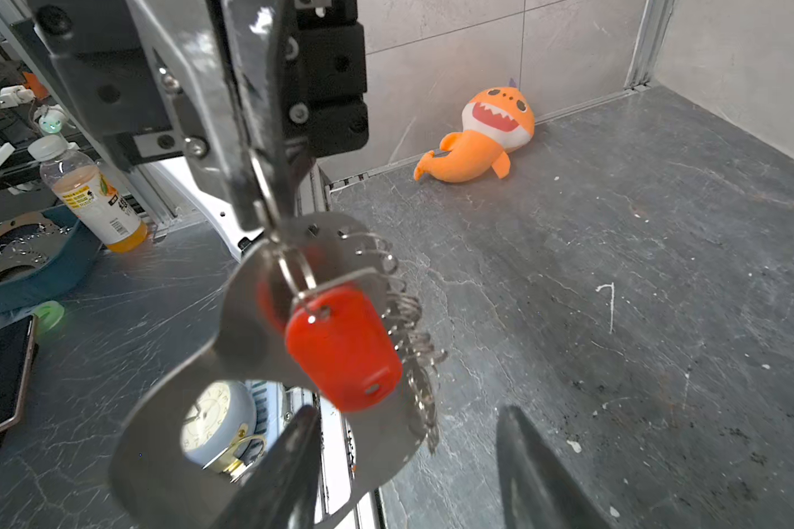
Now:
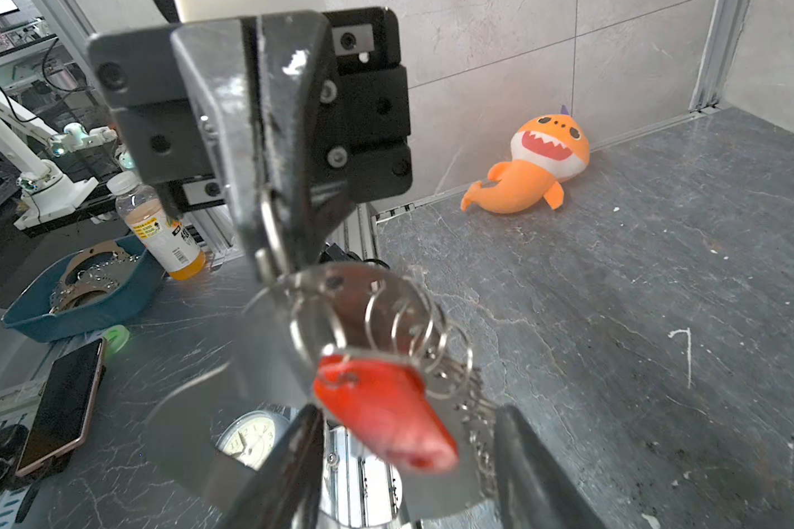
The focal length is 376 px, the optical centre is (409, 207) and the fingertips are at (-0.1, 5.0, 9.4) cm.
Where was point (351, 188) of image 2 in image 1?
[312, 143]
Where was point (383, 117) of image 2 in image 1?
[341, 74]
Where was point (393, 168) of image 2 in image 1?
[350, 124]
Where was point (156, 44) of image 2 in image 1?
out of view
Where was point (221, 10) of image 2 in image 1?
out of view
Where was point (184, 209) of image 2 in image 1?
[136, 162]
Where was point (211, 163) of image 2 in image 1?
[169, 116]
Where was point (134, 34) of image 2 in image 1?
out of view
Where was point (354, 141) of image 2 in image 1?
[314, 98]
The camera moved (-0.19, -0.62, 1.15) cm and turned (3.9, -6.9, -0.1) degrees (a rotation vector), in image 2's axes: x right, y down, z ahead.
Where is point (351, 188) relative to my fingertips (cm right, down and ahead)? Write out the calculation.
In image 1: (312, 143)
Lens distortion: small, but non-square pixels can throw off triangulation
Depth by eye ≈ 15.1 cm
Right of the camera = (x − centre x) × depth / focal length = (351 − 409) × 15.1 / 376 = -2.3 cm
Down from the camera = (y − centre y) × depth / focal length = (188 − 207) × 15.1 / 376 = -0.8 cm
From the fingertips = (right, down, depth) − fingertips = (-2.3, -0.8, 15.1) − (-0.1, 5.0, 9.4) = (-2.2, -5.8, 5.7) cm
Between the fingers? no
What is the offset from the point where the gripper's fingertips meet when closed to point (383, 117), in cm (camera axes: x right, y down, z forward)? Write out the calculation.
In image 1: (341, 74)
Lens distortion: small, but non-square pixels can throw off triangulation
Depth by eye ≈ 15.3 cm
Right of the camera ≈ -1.0 cm
Down from the camera ≈ -3.4 cm
From the fingertips = (right, down, depth) − fingertips = (-1.0, -3.4, 15.3) − (-0.1, 5.0, 9.4) = (-0.9, -8.4, 5.9) cm
Between the fingers? no
